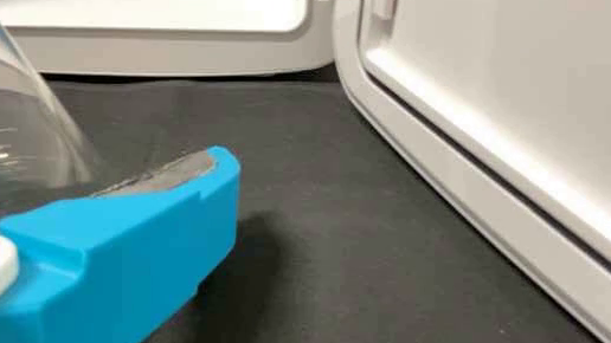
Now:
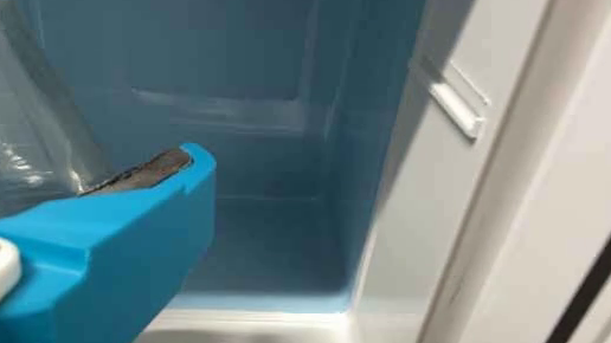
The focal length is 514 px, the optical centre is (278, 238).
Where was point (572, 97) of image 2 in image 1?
out of view
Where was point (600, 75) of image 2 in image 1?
out of view
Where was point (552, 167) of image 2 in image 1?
out of view
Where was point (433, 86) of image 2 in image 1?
out of view
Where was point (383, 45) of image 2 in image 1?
out of view
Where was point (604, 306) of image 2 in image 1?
out of view
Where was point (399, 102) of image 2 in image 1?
out of view
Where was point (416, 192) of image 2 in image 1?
out of view
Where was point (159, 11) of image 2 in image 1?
out of view
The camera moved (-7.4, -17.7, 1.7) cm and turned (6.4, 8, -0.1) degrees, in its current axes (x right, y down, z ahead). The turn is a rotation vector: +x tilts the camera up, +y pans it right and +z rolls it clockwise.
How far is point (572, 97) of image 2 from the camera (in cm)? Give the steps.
In image 1: out of view, so can't triangulate
Depth ≈ 14.7 cm
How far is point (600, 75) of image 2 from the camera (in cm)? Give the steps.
In image 1: out of view, so can't triangulate
Depth ≈ 13.9 cm
